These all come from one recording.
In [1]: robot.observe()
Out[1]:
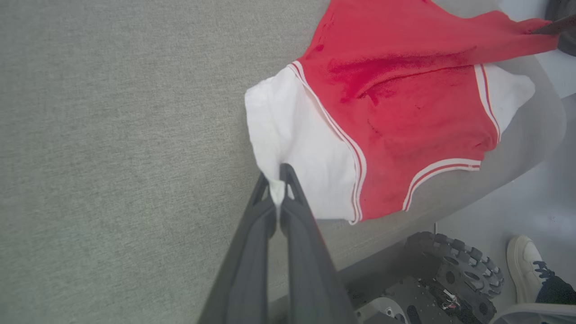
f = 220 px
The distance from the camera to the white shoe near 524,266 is 67.3 cm.
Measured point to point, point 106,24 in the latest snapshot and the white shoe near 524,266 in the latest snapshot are 117.4 cm apart.
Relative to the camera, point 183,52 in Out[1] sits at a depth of 21.7 cm.
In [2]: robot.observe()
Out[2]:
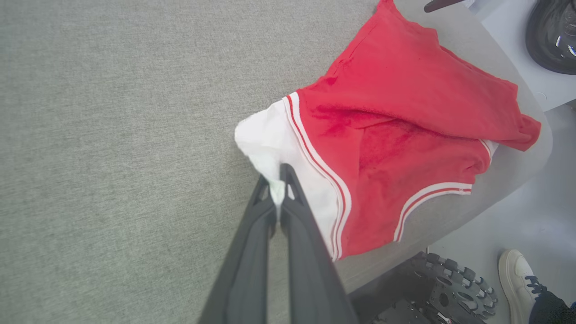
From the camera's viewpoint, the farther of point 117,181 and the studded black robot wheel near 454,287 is the studded black robot wheel near 454,287.
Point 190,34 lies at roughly 22.7 cm from the camera.
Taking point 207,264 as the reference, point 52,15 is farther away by 2.7 cm.
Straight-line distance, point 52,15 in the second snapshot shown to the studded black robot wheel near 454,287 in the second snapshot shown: 74.5 cm.
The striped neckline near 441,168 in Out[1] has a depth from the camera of 27.0 cm.
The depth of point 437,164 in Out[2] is 26.4 cm.
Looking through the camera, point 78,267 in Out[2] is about 14.4 cm away.
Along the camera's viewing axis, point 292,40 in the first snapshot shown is 25.4 cm out.
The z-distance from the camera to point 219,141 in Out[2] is 19.6 cm.
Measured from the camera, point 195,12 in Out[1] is 23.6 cm away.
